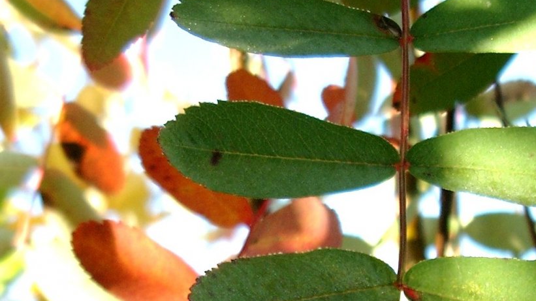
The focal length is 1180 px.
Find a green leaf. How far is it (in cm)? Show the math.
Pixel: (272, 152)
Opposite edges: (158, 138), (394, 164)
Size in the image = √((394 - 158)² + (164 - 138)²) = 237 px
Physical size ≈ 5.0 cm
Distance = focal length × physical size / size in the image = 1180 × 5.0 / 237 = 24.9 cm
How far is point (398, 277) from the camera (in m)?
0.25
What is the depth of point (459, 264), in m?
0.25
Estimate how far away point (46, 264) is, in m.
0.37
